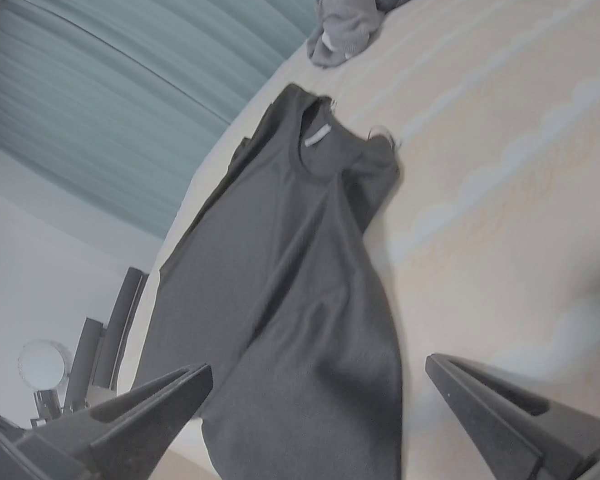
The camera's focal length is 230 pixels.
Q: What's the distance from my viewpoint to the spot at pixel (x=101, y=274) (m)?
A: 1.893
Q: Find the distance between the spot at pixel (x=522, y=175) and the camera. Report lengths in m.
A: 0.077
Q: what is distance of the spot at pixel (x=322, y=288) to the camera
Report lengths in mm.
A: 137
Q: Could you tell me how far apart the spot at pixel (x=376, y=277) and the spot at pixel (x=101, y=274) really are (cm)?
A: 267.9
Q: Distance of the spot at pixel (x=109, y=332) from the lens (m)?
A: 1.652
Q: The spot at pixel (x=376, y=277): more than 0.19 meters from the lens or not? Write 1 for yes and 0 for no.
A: 0
